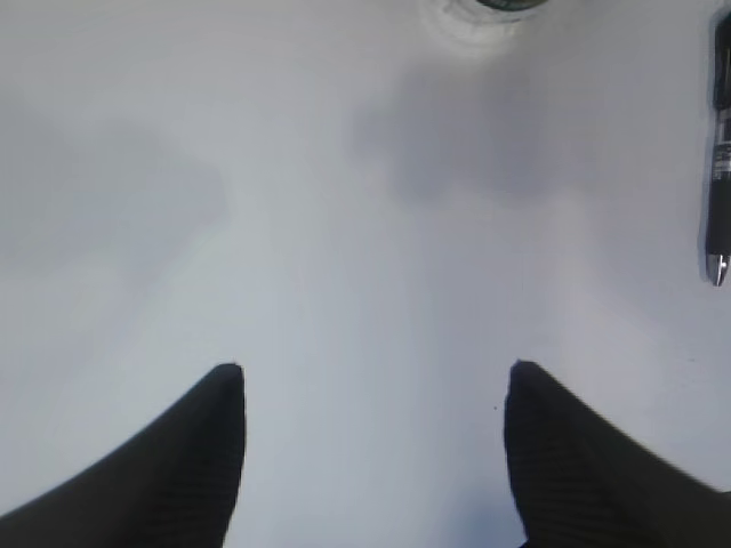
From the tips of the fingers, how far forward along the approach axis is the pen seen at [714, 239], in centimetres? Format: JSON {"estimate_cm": 17.4}
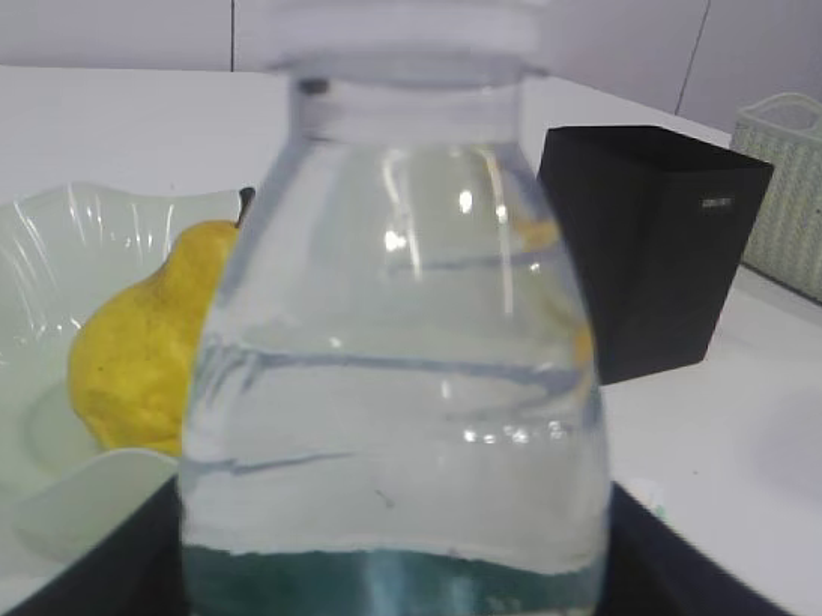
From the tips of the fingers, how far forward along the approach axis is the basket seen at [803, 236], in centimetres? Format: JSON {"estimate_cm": 35.3}
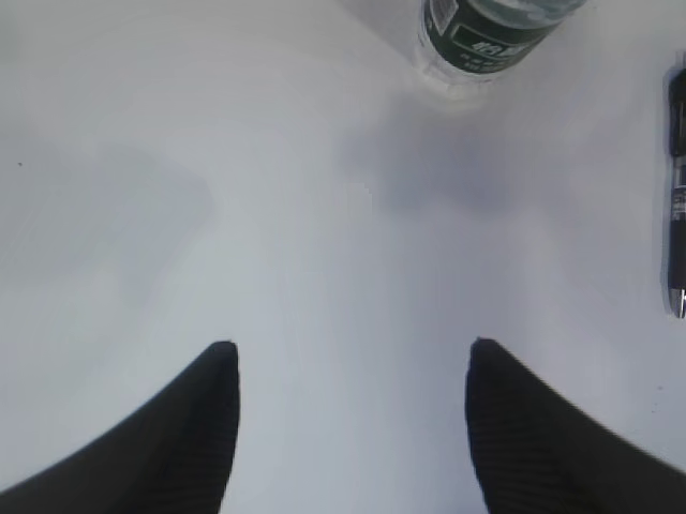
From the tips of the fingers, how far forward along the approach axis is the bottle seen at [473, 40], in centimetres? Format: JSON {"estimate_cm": 13.5}
